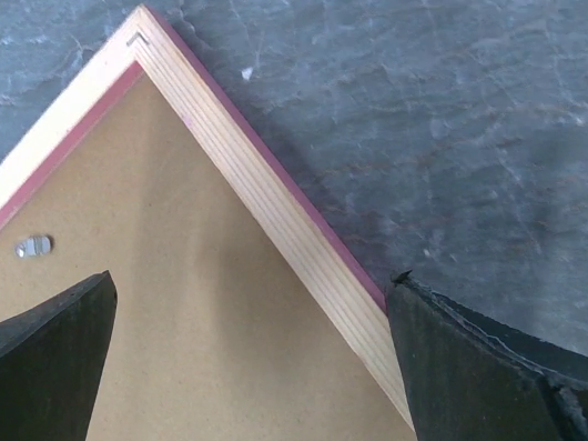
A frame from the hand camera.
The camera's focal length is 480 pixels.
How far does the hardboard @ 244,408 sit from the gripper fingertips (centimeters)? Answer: The hardboard @ 244,408 is 6.5 centimeters away.
